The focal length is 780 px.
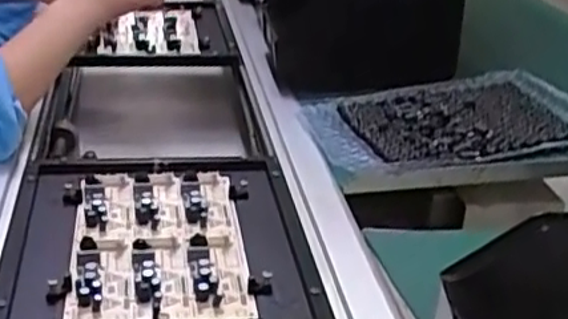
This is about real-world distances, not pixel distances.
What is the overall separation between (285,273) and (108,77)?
1.803ft

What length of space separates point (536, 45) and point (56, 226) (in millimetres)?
559

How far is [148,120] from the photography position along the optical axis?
0.985 meters

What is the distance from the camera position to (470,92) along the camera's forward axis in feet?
2.607

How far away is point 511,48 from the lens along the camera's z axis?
0.855 m

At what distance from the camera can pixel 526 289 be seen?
46.6 centimetres

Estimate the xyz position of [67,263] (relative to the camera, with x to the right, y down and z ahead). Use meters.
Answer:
(-0.154, 0.074, 0.546)

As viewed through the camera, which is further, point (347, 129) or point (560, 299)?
point (347, 129)

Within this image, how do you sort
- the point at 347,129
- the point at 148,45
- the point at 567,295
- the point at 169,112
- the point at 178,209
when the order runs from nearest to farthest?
the point at 567,295
the point at 178,209
the point at 347,129
the point at 148,45
the point at 169,112

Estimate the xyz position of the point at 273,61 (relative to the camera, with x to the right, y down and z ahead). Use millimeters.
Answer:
(-11, -98, 780)

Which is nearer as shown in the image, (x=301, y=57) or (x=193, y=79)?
(x=301, y=57)

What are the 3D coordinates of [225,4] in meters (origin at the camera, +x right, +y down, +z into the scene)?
(-0.075, -0.200, 1.002)

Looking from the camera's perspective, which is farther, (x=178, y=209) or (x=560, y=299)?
(x=178, y=209)

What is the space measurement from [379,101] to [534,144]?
0.150 metres

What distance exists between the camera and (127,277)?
0.558 metres

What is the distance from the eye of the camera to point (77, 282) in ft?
1.780

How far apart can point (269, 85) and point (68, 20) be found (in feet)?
0.722

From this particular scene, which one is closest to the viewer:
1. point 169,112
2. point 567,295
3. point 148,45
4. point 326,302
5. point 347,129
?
point 567,295

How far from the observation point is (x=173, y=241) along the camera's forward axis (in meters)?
0.596

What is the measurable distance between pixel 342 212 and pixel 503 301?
182 mm

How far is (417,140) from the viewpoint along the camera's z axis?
28.29 inches

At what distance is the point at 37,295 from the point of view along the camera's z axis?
0.527m

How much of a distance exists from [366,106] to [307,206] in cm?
17.3
